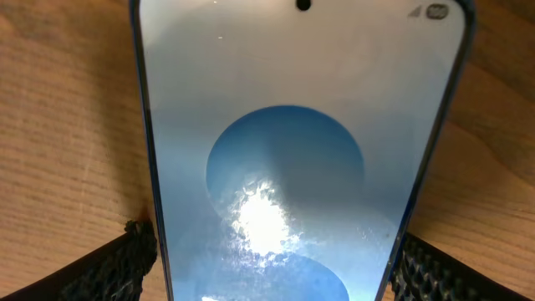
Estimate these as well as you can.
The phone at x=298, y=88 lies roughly 56 mm from the fingertips.
